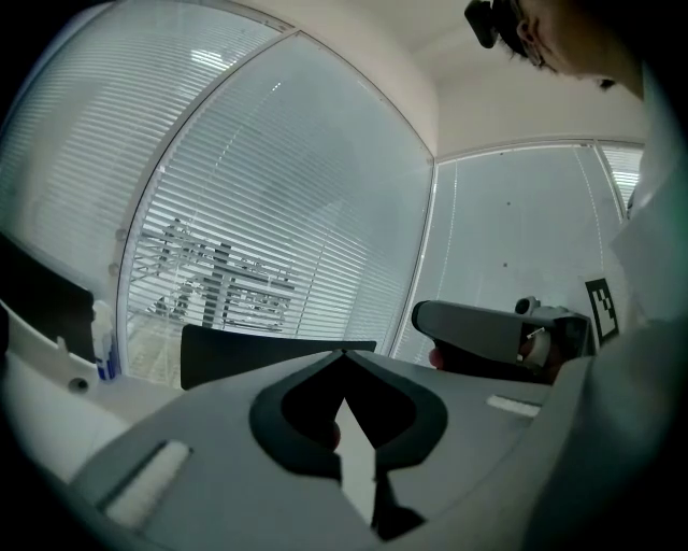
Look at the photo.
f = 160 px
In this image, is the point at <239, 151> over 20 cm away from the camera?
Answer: yep
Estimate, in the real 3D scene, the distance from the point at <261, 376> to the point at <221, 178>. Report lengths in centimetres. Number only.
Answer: 51.5
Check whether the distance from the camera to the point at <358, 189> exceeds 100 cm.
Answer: nope
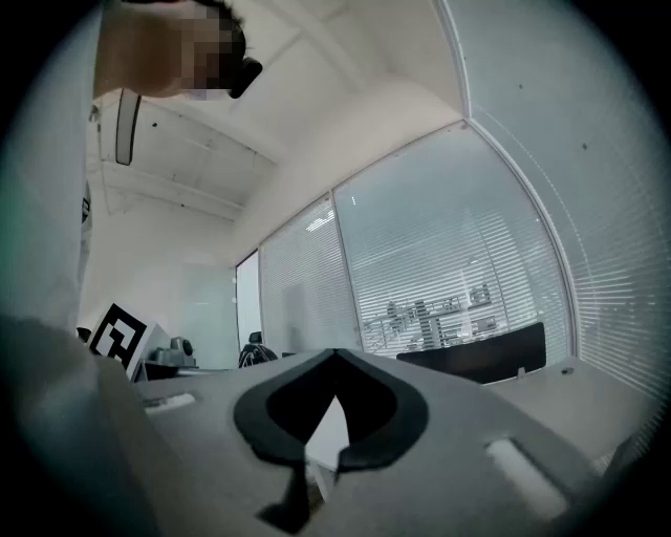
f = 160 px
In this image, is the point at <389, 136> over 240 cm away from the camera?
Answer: nope
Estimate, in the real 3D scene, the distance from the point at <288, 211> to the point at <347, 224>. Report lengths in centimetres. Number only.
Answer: 79.4
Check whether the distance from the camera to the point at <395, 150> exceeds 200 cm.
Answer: nope
